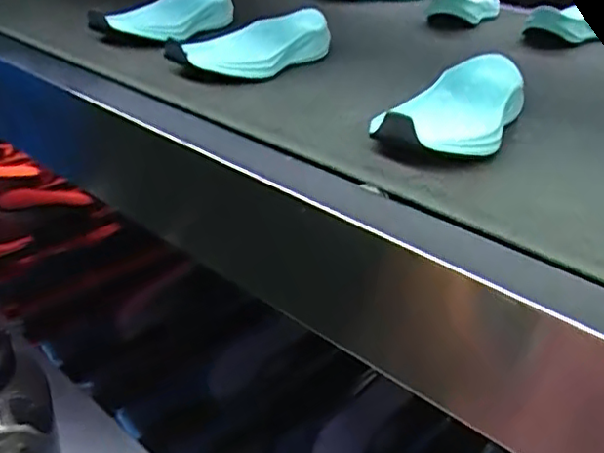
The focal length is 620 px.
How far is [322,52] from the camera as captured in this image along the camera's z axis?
0.657 meters

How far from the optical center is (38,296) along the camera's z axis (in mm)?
1155

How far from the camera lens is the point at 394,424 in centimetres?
77.9

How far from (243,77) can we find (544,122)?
0.274 m

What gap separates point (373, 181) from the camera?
1.383 ft

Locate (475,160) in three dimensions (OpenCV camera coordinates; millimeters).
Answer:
(126, -48, 451)

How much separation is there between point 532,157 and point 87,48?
482 mm

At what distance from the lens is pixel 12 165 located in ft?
4.833

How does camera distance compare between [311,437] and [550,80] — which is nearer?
[550,80]

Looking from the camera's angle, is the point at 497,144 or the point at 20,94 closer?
the point at 497,144

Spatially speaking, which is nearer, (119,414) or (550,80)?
(550,80)

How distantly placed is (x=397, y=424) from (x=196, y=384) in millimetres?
277

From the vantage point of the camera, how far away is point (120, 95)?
0.549 metres

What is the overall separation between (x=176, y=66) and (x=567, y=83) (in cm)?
40.7

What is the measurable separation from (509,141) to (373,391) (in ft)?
1.380

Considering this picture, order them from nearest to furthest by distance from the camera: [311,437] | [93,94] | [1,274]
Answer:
[93,94]
[311,437]
[1,274]

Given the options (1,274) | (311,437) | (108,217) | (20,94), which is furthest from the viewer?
(108,217)

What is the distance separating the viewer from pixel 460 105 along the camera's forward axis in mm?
487

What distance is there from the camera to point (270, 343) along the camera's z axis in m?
0.885

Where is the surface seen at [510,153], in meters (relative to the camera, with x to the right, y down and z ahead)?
(0.159, -0.055, 0.474)

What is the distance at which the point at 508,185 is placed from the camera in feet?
1.394

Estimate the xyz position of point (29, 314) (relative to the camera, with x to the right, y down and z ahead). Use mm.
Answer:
(-511, 166, 1169)

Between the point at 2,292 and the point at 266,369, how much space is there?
0.570 meters
